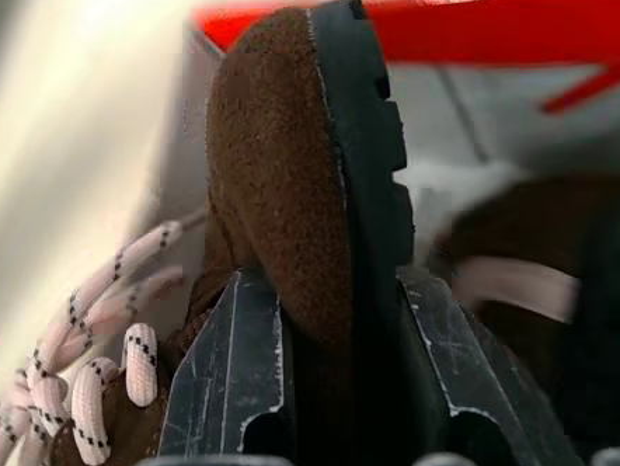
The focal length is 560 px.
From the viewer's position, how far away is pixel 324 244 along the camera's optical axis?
0.071 m

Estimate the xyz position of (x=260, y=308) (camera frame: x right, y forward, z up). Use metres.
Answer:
(-0.007, 0.072, -0.010)

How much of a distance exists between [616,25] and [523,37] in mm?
17

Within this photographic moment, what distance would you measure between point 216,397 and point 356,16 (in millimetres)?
59

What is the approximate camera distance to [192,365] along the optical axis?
0.215ft

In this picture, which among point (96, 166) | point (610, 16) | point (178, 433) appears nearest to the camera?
point (178, 433)

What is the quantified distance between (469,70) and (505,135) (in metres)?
0.030

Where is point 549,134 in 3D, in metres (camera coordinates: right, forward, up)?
(0.065, 0.154, 0.027)

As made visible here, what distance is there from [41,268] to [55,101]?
0.371 feet

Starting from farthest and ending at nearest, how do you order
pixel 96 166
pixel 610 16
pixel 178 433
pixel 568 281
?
pixel 96 166 → pixel 568 281 → pixel 610 16 → pixel 178 433

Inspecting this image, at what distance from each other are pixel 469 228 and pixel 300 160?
118 mm

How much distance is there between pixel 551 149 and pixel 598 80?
3.2 centimetres

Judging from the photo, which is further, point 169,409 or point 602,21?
point 602,21

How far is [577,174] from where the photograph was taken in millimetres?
164

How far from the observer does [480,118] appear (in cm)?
15.9

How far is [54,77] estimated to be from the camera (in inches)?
13.73

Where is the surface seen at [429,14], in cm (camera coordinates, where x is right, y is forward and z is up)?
(2.6, 12.2, 4.7)

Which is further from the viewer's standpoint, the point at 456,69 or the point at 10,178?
the point at 10,178

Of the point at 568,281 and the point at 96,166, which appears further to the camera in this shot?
the point at 96,166

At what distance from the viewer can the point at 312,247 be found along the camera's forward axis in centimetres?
7.1

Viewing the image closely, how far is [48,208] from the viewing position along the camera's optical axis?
304mm

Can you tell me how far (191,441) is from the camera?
0.189ft

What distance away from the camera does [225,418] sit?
5.9 centimetres
